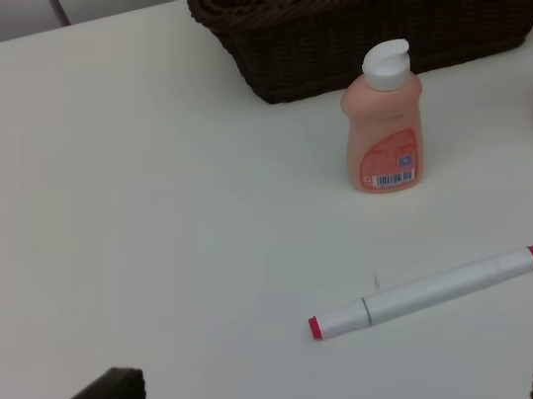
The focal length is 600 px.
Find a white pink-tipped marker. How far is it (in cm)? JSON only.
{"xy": [425, 290], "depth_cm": 38.5}
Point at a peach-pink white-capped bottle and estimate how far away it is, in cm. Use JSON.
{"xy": [385, 129], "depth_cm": 39.6}
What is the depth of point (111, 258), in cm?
43.4
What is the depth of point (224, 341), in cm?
38.9
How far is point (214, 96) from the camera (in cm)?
52.3
